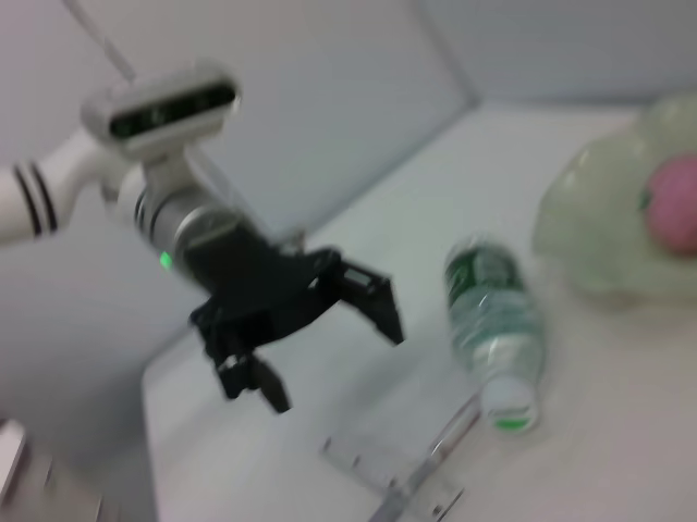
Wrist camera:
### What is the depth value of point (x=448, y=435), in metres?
0.43 metres

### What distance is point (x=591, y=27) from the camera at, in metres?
0.65 metres

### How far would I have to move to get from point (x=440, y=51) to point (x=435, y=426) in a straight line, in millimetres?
597 millimetres

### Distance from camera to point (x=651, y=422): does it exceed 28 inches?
Nope

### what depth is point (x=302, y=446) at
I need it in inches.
21 inches

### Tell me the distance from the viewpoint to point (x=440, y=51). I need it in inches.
35 inches

